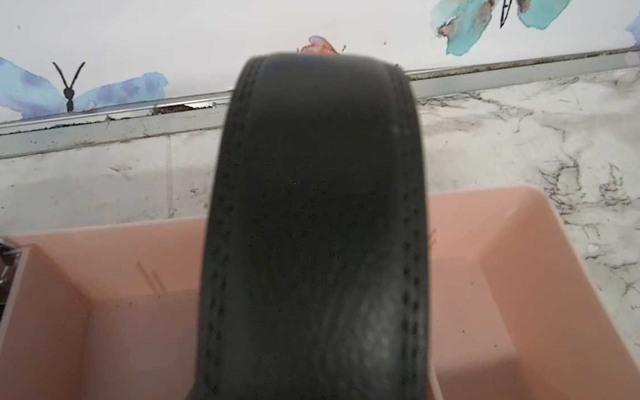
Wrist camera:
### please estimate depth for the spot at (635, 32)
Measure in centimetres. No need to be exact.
38 centimetres

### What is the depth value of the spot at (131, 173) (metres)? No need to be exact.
0.24 metres

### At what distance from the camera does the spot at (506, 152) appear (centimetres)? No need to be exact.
29 centimetres

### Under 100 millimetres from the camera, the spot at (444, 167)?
no

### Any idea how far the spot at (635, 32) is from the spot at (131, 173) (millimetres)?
468 millimetres

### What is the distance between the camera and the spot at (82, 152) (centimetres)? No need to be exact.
25 centimetres

